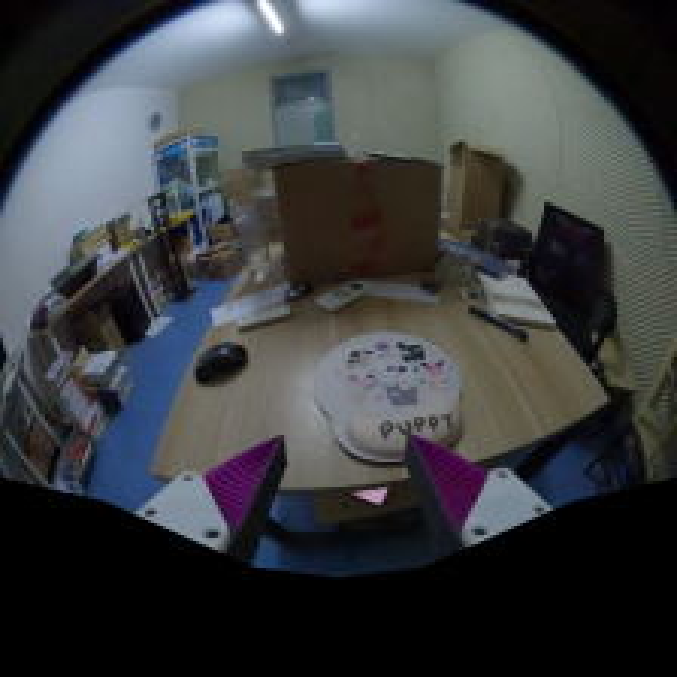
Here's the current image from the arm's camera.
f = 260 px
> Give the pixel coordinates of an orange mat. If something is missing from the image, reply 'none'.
none
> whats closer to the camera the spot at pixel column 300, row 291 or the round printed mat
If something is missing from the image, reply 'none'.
The round printed mat
